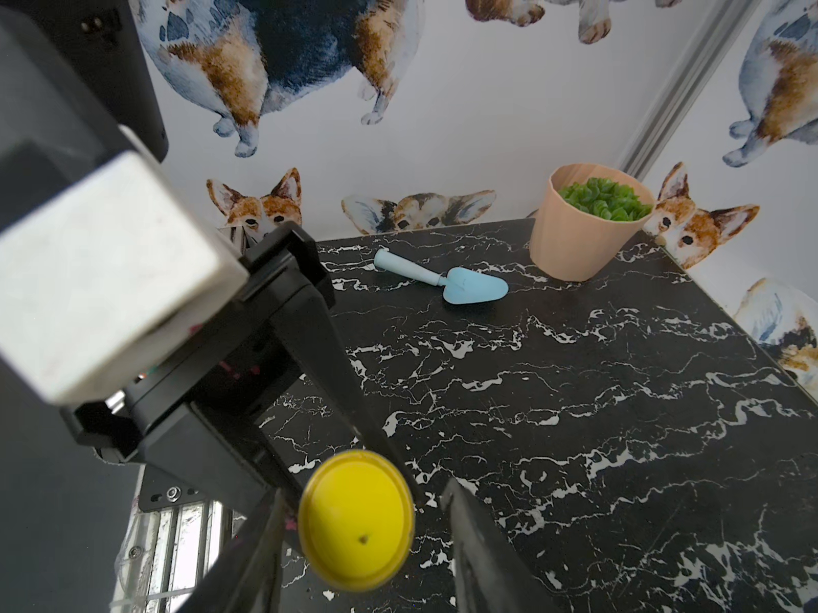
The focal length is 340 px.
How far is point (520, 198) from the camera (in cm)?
64.6
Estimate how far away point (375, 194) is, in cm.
59.1
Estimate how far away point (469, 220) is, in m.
0.665
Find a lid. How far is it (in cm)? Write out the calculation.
Pixel: (356, 520)
Endpoints: (297, 521), (414, 521)
Apparent size = 414 - 297 = 117 px
Actual size ~ 2.9 cm
Depth = focal length * actual size / apparent size = 340 * 2.9 / 117 = 8.4 cm
